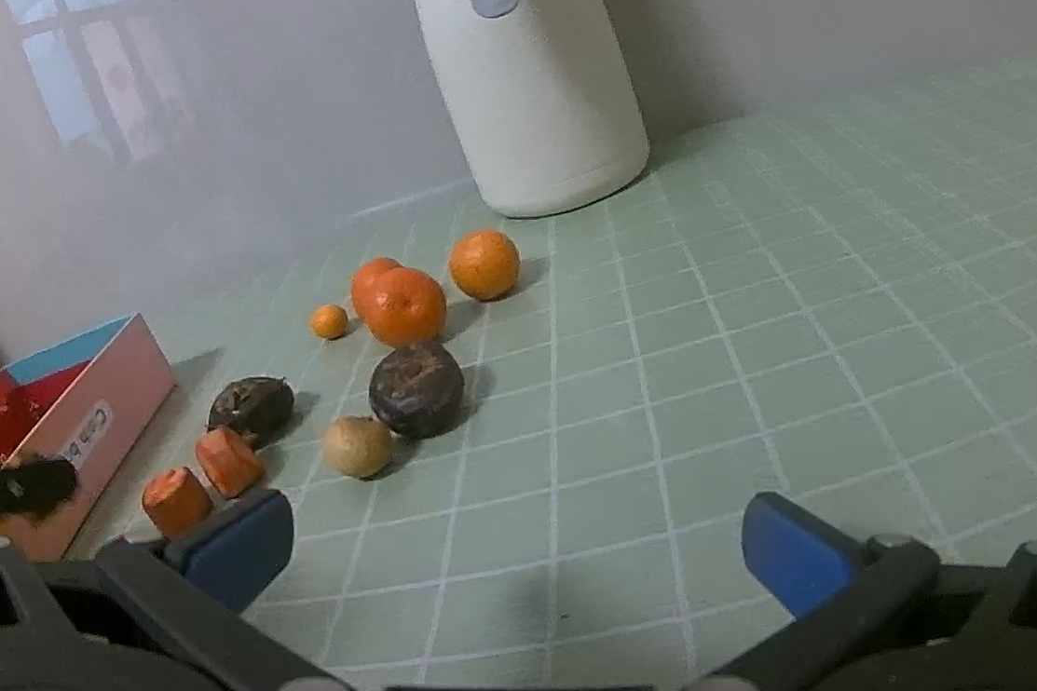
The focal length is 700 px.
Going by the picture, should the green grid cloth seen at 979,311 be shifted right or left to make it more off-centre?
Right.
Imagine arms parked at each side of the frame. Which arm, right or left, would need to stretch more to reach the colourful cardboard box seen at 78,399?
Right.
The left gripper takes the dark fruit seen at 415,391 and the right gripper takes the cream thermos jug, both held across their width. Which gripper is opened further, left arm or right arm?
Right arm.
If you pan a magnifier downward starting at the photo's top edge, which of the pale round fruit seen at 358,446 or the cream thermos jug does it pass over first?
The cream thermos jug.
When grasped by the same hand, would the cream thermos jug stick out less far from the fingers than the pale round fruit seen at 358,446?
No.
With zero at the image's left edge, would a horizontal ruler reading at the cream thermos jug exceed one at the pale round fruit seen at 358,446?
Yes.
